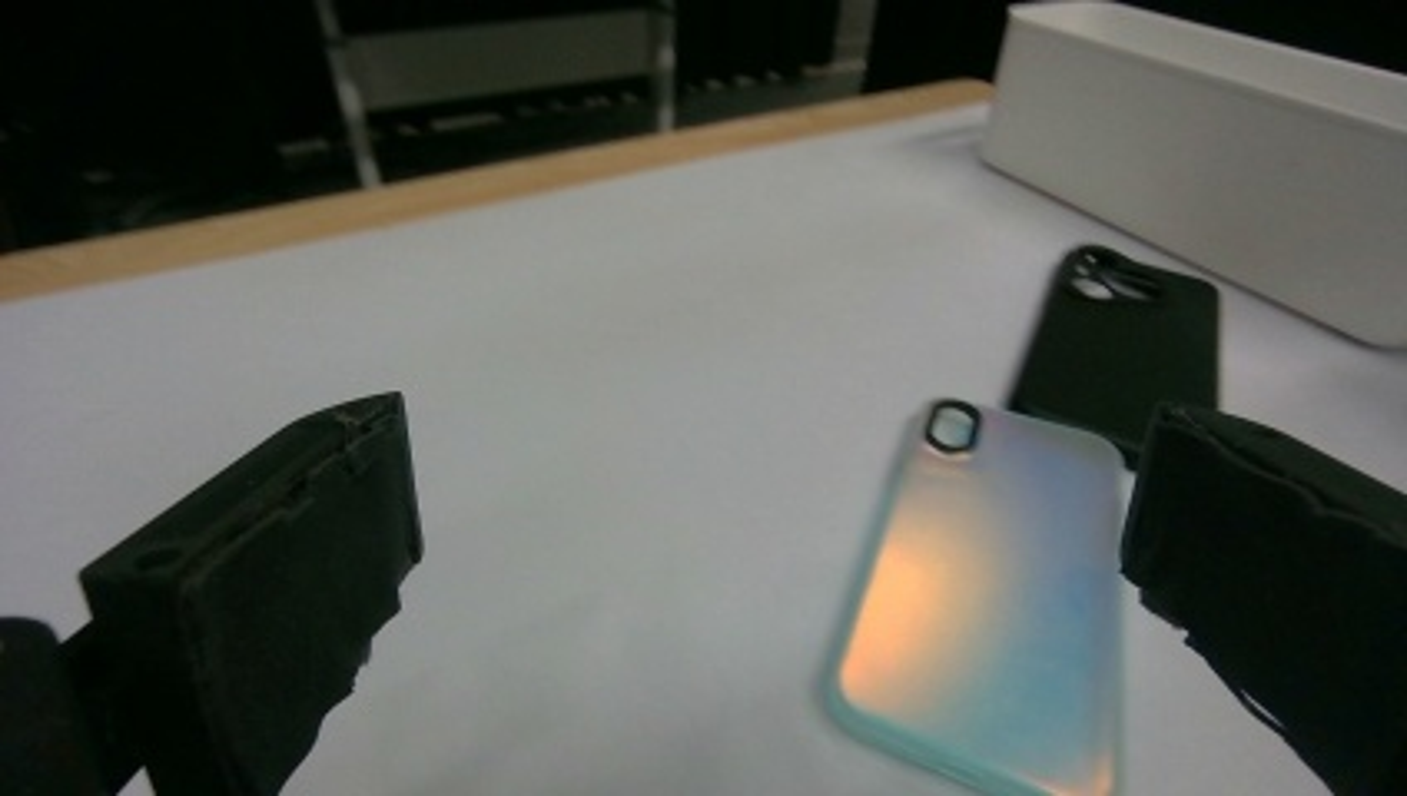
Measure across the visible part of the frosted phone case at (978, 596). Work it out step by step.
Physical size: about 8.2 cm
Opposite edges: (862, 591), (1117, 604)
Size in the image = sqrt((1117 - 862)^2 + (604 - 591)^2) = 255 px
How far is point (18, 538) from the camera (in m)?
0.225
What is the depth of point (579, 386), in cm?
29.6
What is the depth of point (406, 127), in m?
2.023
